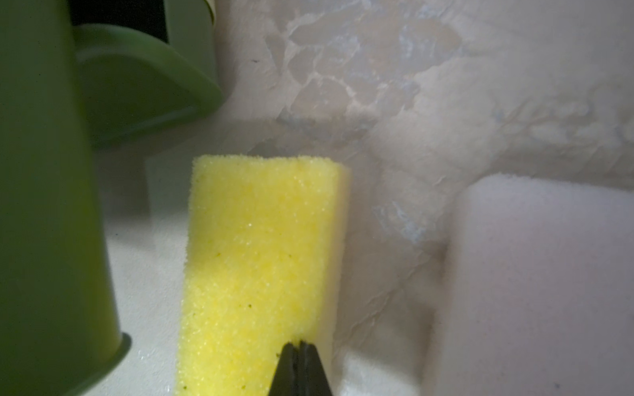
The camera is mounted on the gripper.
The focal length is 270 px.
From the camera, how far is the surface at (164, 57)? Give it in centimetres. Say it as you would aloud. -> eleven centimetres
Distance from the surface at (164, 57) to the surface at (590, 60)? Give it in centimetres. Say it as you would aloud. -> seventeen centimetres
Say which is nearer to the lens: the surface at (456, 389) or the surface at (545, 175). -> the surface at (456, 389)
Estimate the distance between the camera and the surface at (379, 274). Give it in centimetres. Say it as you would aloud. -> thirteen centimetres
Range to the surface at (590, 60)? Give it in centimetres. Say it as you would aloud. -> twelve centimetres
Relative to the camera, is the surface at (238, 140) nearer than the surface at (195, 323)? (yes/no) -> no
